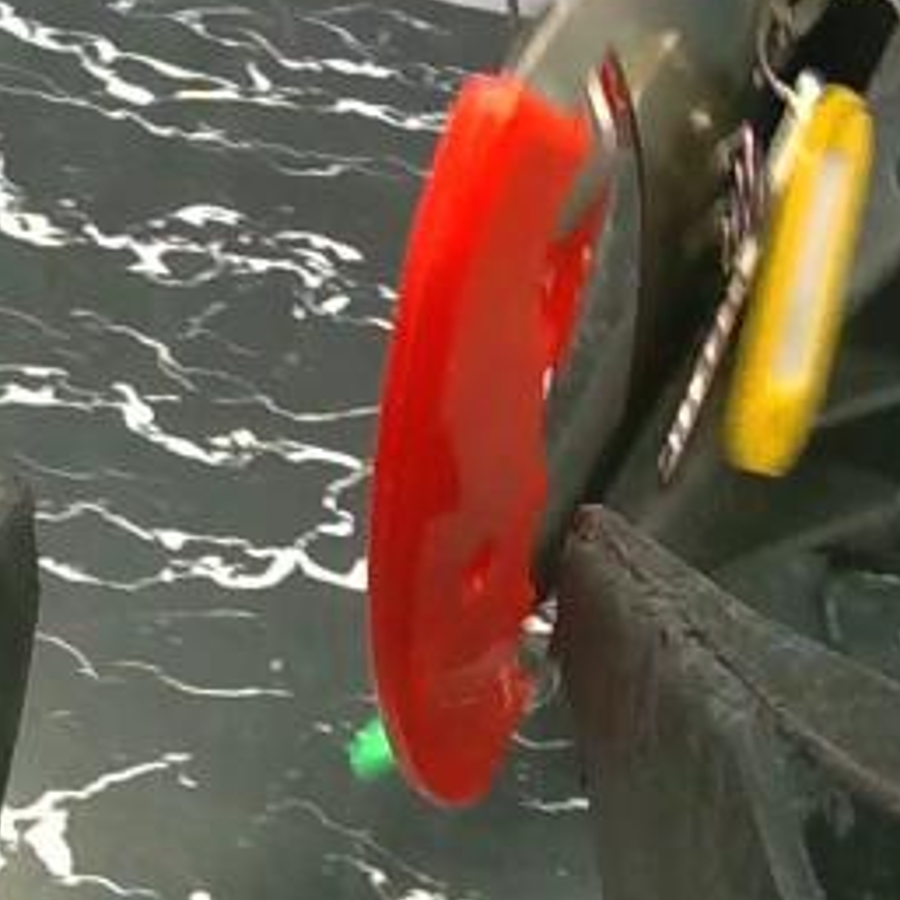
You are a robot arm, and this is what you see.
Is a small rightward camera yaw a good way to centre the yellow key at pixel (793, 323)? Yes.
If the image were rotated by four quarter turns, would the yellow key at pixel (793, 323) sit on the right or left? Right.
